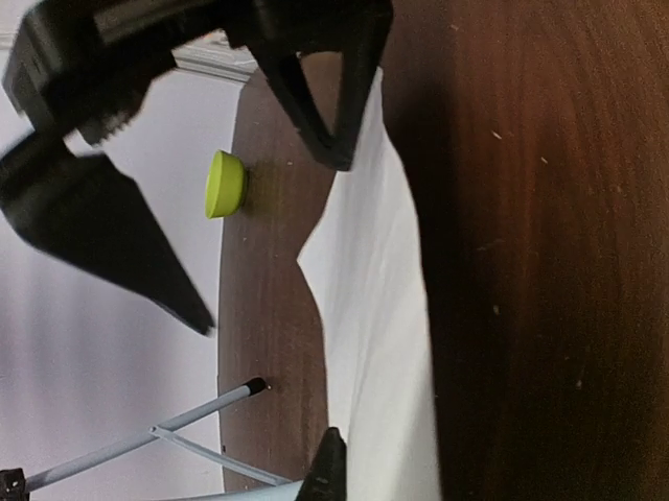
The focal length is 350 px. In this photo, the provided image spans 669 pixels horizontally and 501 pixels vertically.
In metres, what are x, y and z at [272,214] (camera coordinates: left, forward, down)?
(0.087, 0.424, -0.058)

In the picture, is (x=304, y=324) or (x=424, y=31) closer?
(x=424, y=31)

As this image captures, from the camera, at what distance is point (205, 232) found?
66.1cm

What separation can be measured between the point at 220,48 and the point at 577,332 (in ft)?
2.508

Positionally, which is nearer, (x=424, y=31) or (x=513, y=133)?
(x=513, y=133)

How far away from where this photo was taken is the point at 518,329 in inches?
5.85

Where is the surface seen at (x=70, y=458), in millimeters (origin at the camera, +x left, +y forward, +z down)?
(561, 494, 405)

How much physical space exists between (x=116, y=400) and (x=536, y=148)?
0.757 meters

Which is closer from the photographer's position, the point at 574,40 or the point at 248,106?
the point at 574,40

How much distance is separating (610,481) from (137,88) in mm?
227

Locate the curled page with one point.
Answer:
[376,313]

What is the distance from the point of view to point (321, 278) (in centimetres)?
29.4

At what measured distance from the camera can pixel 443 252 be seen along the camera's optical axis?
0.193 metres

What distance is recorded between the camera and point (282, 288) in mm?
379

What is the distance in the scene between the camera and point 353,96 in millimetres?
131

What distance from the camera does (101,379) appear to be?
21.58 inches

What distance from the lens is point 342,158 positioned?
160 mm

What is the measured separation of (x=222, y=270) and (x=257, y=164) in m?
0.239
